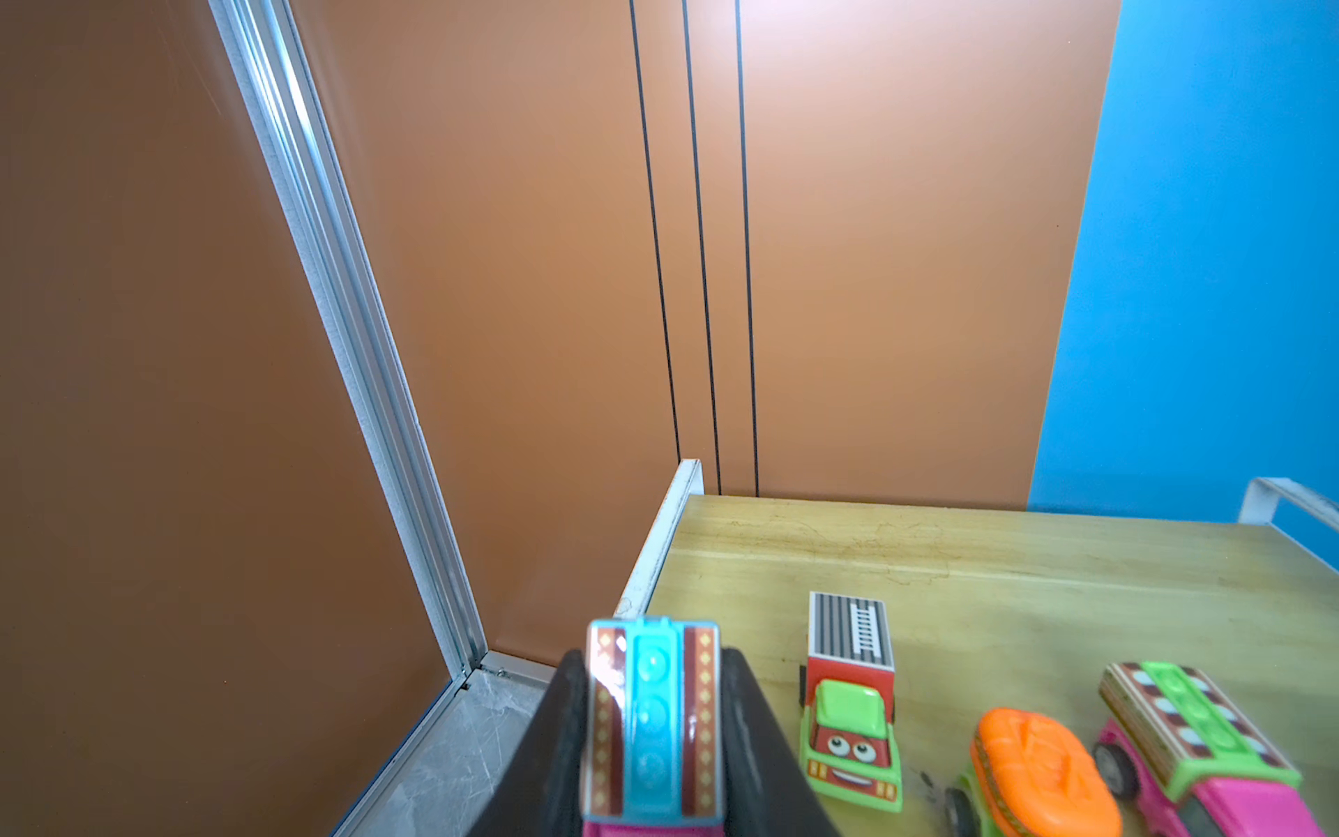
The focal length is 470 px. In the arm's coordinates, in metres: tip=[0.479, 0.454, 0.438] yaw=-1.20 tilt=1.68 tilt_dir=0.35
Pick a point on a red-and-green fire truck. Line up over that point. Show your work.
Red-and-green fire truck: pixel (851, 724)
Spot straight below the gripper: (647, 672)
Gap right in the picture ≈ 0.054 m
Gap up in the picture ≈ 0.029 m (measured in the arm's xy plane; from this camera angle, the point appears below the landing spot)
Picture right, in the arm's axes = (cos(yaw), sin(yaw)) = (cos(-1.20), sin(-1.20)) = (0.362, -0.932)
Picture up, in the arm's axes = (-sin(yaw), cos(yaw)) = (0.932, 0.362)
Move = gap right × picture right + gap up × picture up = 0.054 × (0.362, -0.932) + 0.029 × (0.932, 0.362) = (0.047, -0.040) m
New position = tip + move = (0.479, 0.454) + (0.047, -0.040) = (0.526, 0.414) m
Distance to move = √(0.047² + (-0.040)²) = 0.062 m
Lined up before moving (within 0.02 m)? 0.062 ≥ 0.02, so no
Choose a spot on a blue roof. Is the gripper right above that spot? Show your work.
Blue roof: pixel (653, 713)
Spot straight below the gripper: (647, 672)
Gap right in the picture ≈ 0.002 m
Gap up in the picture ≈ -0.014 m
Picture right, in the arm's axes = (cos(yaw), sin(yaw)) = (cos(-1.20), sin(-1.20)) = (0.362, -0.932)
Picture up, in the arm's axes = (-sin(yaw), cos(yaw)) = (0.932, 0.362)
Move = gap right × picture right + gap up × picture up = 0.002 × (0.362, -0.932) + (-0.014) × (0.932, 0.362) = (-0.012, -0.007) m
New position = tip + move = (0.479, 0.454) + (-0.012, -0.007) = (0.467, 0.447) m
Distance to move = √((-0.012)² + (-0.007)²) = 0.014 m
Lined up (within 0.02 m)? 0.014 < 0.02, so yes
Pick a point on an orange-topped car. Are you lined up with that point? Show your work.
Orange-topped car: pixel (1036, 768)
Spot straight below the gripper: (647, 672)
Gap right in the picture ≈ 0.091 m
Gap up in the picture ≈ 0.009 m (measured in the arm's xy plane; from this camera angle, the point appears below the landing spot)
Picture right, in the arm's axes = (cos(yaw), sin(yaw)) = (cos(-1.20), sin(-1.20)) = (0.362, -0.932)
Picture up, in the arm's axes = (-sin(yaw), cos(yaw)) = (0.932, 0.362)
Move = gap right × picture right + gap up × picture up = 0.091 × (0.362, -0.932) + 0.009 × (0.932, 0.362) = (0.041, -0.082) m
New position = tip + move = (0.479, 0.454) + (0.041, -0.082) = (0.520, 0.372) m
Distance to move = √(0.041² + (-0.082)²) = 0.092 m
Lined up (within 0.02 m)? 0.092 ≥ 0.02, so no
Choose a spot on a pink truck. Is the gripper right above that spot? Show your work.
Pink truck: pixel (1204, 747)
Spot straight below the gripper: (647, 672)
Gap right in the picture ≈ 0.136 m
Gap up in the picture ≈ 0.010 m (measured in the arm's xy plane; from this camera angle, the point appears below the landing spot)
Picture right, in the arm's axes = (cos(yaw), sin(yaw)) = (cos(-1.20), sin(-1.20)) = (0.362, -0.932)
Picture up, in the arm's axes = (-sin(yaw), cos(yaw)) = (0.932, 0.362)
Move = gap right × picture right + gap up × picture up = 0.136 × (0.362, -0.932) + 0.010 × (0.932, 0.362) = (0.059, -0.123) m
New position = tip + move = (0.479, 0.454) + (0.059, -0.123) = (0.538, 0.331) m
Distance to move = √(0.059² + (-0.123)²) = 0.136 m
Lined up (within 0.02 m)? 0.136 ≥ 0.02, so no
